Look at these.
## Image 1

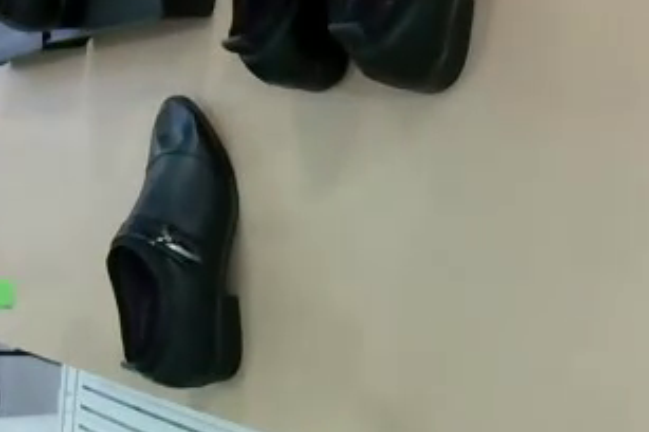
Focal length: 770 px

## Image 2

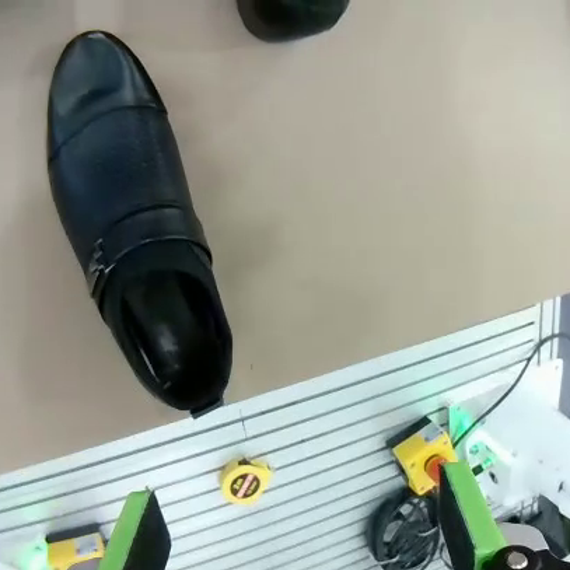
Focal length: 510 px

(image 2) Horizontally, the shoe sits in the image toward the left.
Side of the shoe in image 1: left.
